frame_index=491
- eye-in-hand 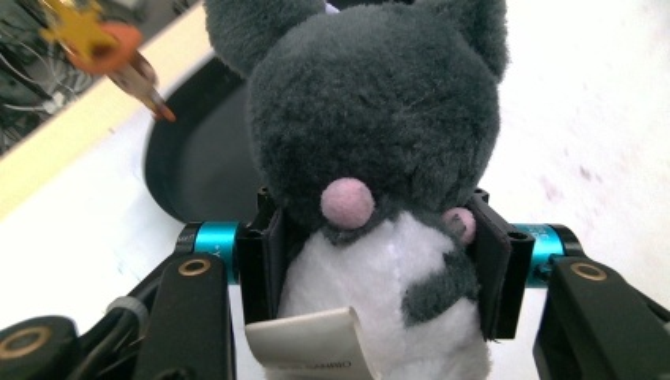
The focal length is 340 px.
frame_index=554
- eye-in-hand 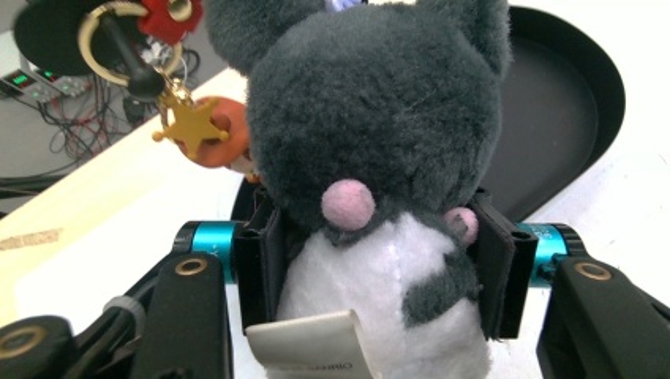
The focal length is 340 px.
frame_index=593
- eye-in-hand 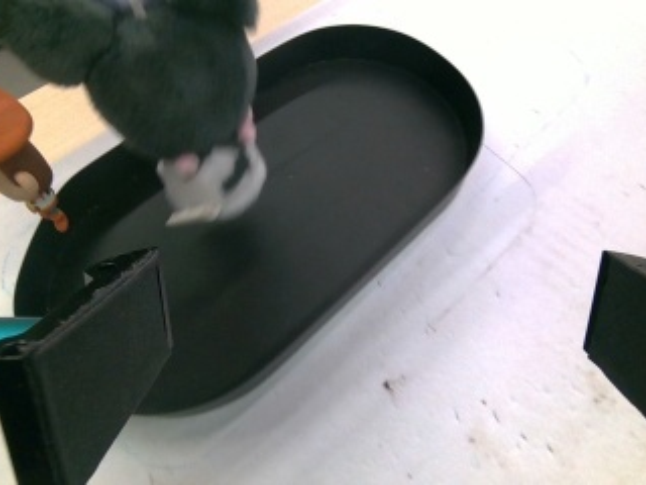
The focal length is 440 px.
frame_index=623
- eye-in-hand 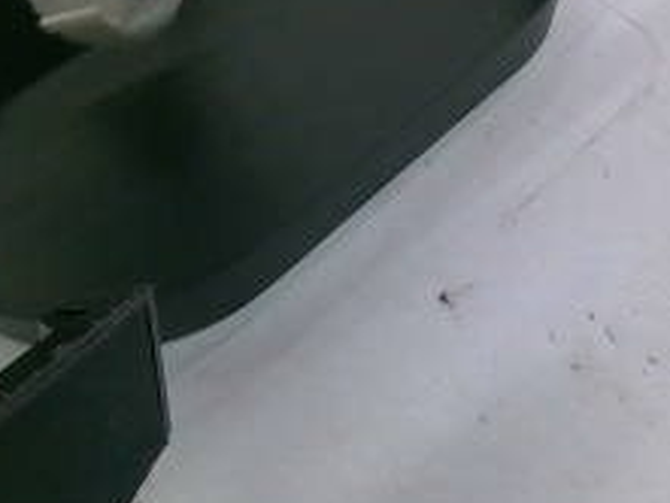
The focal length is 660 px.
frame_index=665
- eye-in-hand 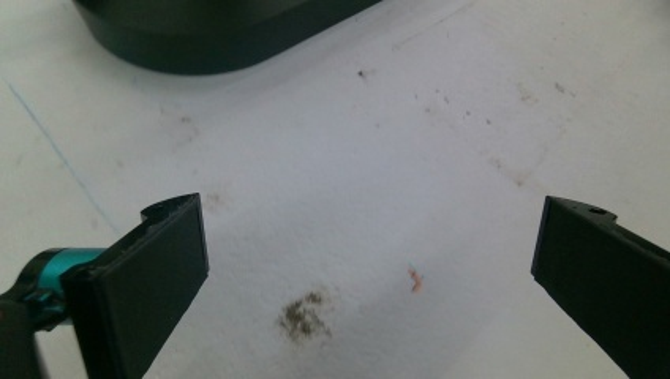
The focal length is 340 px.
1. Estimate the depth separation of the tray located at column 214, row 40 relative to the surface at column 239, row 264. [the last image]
about 1.3 inches
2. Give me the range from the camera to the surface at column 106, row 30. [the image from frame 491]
about 7.4 inches
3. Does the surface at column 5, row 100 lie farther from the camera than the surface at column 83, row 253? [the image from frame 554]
yes
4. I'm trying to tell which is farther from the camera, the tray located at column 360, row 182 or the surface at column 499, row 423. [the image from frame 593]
the tray located at column 360, row 182
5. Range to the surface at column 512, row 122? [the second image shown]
about 10.2 inches
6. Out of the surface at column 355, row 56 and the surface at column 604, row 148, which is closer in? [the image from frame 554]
the surface at column 355, row 56
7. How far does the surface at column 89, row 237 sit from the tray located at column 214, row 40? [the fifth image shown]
about 4.8 inches
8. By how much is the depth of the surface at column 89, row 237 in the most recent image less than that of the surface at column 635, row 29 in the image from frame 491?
6.0 inches
